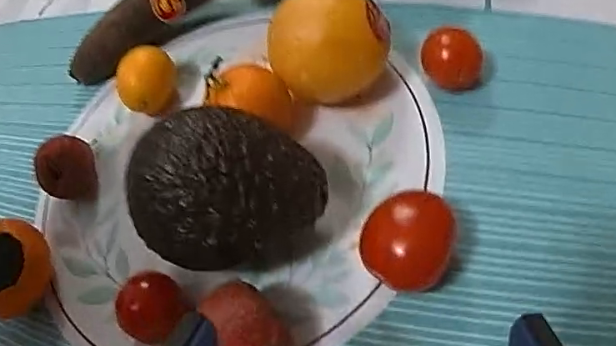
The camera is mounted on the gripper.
Query: If the arm swaps the places of the dark avocado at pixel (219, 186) and the cherry tomato at pixel (409, 235), which way does the cherry tomato at pixel (409, 235) travel in the image, right or left?
A) left B) right
Result: A
Query: Explaining to a person looking back at the camera: is the cherry tomato at pixel (409, 235) on their left or right relative to the dark avocado?
A) left B) right
Result: A
Query: Rotating the picture 90 degrees counterclockwise, which would sit farther right, the dark avocado or the bigger yellow-orange fruit at pixel (326, 35)?
A) the dark avocado B) the bigger yellow-orange fruit
Result: A
